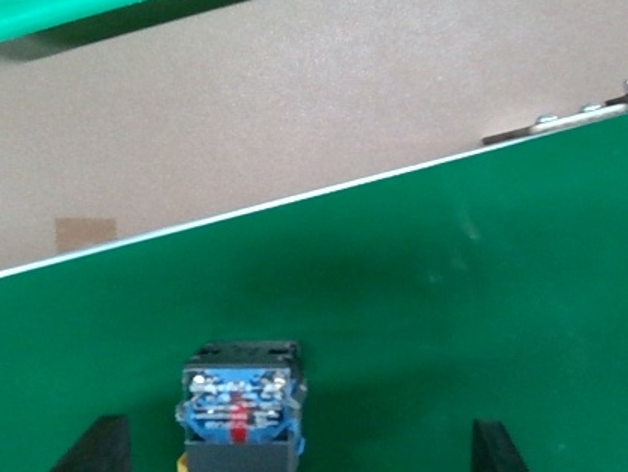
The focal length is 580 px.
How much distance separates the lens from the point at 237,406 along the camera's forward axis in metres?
0.167

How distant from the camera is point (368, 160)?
0.257 metres

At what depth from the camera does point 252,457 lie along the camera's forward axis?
0.540 ft

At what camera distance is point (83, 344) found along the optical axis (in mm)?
206

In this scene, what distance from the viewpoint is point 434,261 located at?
0.191m

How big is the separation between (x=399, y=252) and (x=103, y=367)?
0.361 feet

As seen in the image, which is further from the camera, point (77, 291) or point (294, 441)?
point (77, 291)

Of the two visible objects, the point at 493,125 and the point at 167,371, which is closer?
the point at 167,371

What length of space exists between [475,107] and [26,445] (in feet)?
0.718

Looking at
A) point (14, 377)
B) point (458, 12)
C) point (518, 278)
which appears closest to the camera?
point (518, 278)

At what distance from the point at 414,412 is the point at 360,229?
65mm

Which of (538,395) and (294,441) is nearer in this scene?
(294,441)

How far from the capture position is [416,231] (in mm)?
190

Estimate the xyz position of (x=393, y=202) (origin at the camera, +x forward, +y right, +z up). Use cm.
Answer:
(18.9, 2.6, 1.1)

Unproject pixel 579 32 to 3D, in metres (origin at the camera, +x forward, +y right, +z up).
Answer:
(0.239, 0.113, 0.087)

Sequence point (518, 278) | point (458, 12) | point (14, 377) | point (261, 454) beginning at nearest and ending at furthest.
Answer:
point (261, 454) < point (518, 278) < point (14, 377) < point (458, 12)

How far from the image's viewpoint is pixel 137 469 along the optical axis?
21.1 cm

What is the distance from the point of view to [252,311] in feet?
0.653

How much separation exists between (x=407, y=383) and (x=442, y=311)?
0.028 m

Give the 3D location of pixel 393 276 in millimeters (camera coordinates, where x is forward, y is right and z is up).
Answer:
(193, 27, -13)

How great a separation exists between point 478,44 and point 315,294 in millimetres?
133

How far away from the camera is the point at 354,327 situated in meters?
0.196

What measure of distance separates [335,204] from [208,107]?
10.0 cm
